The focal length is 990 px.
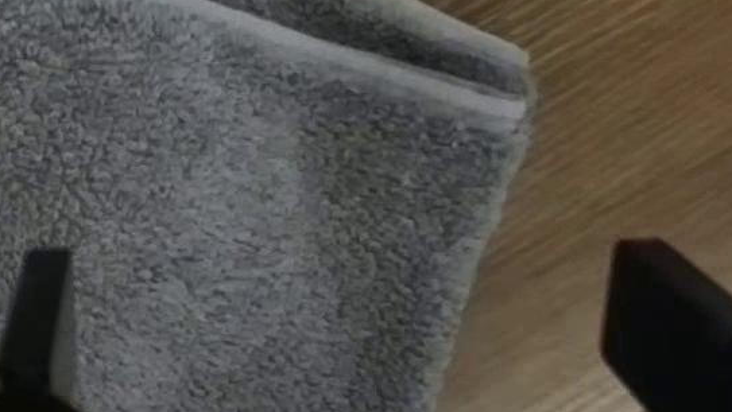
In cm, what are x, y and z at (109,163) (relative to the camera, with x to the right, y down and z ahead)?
(-6.0, -1.0, 22.6)

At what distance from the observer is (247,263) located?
9.59 inches

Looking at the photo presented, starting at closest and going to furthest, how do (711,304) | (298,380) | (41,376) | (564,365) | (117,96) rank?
(41,376) → (711,304) → (117,96) → (298,380) → (564,365)

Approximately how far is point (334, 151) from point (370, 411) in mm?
71

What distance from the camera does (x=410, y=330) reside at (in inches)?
10.14

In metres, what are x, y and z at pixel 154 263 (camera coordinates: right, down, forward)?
(-0.052, 0.014, 0.237)

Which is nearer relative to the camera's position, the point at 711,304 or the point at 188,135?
the point at 711,304

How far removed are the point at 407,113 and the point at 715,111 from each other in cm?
9.4

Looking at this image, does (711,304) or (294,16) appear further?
(294,16)

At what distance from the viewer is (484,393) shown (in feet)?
0.94

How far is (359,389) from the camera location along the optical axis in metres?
0.26

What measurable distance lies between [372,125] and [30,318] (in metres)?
0.12

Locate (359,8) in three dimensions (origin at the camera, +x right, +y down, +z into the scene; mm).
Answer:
(-2, -47, 236)

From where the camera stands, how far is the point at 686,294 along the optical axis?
0.490 ft

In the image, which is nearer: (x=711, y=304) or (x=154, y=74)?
(x=711, y=304)

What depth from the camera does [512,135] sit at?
245mm

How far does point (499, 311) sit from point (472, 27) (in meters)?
0.08

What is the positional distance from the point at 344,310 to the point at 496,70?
0.07 m

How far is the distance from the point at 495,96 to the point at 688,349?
0.11 metres

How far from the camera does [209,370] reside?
0.816 feet

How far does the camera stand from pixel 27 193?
225mm

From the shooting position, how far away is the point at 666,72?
0.28 m

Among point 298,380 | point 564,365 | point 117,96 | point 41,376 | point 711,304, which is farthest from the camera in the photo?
point 564,365
